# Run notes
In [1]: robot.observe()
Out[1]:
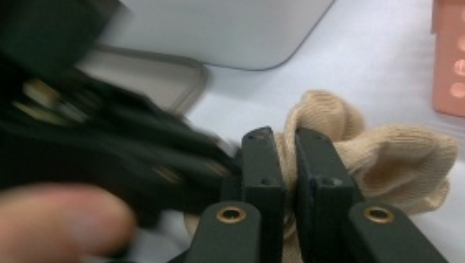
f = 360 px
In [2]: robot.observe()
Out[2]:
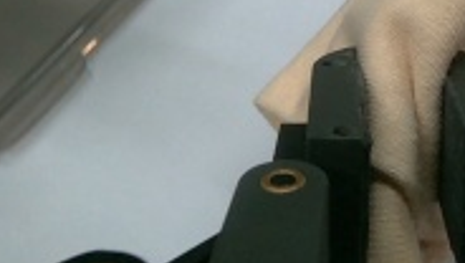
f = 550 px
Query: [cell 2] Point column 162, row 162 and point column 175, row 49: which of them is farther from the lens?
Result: point column 175, row 49
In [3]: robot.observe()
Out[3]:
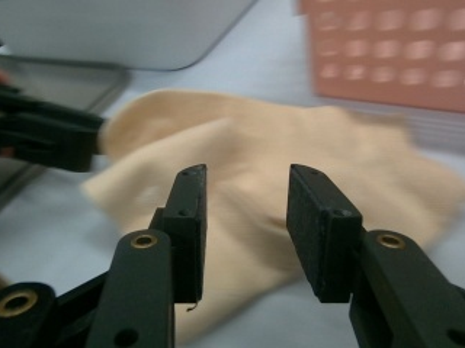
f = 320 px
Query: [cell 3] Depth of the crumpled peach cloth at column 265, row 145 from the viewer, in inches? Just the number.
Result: 7.2
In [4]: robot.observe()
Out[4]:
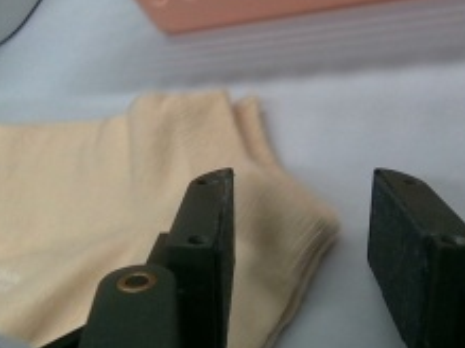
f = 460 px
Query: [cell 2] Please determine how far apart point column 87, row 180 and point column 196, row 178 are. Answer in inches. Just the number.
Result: 1.4
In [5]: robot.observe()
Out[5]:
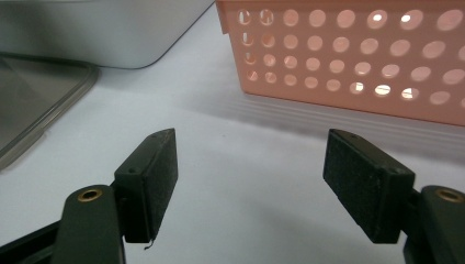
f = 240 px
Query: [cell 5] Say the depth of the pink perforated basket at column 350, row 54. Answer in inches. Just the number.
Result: 5.6
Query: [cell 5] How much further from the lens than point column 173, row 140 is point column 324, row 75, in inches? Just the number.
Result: 2.5
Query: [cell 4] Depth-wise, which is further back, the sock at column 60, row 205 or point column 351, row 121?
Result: sock at column 60, row 205
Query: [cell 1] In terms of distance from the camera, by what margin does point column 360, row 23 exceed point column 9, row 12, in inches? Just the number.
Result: 8.4
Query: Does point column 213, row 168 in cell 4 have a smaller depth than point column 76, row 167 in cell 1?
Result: Nope
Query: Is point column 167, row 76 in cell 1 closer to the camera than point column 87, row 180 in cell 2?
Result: Nope
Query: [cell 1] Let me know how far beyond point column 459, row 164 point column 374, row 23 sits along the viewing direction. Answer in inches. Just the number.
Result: 4.4
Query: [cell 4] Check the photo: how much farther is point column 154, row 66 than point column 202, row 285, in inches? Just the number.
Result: 5.0
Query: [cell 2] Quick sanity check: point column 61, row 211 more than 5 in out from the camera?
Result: Yep
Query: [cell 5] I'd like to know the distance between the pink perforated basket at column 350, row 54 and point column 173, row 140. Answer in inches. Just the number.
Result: 4.6
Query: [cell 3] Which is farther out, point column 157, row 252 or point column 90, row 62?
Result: point column 90, row 62
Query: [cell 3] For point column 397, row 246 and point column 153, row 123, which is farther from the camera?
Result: point column 153, row 123
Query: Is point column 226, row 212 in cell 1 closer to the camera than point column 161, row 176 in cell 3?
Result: Yep
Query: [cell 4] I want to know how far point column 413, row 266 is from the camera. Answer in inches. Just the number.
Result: 2.9
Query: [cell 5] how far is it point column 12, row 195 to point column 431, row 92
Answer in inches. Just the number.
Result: 11.4
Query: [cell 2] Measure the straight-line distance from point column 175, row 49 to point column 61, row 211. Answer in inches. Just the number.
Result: 2.6
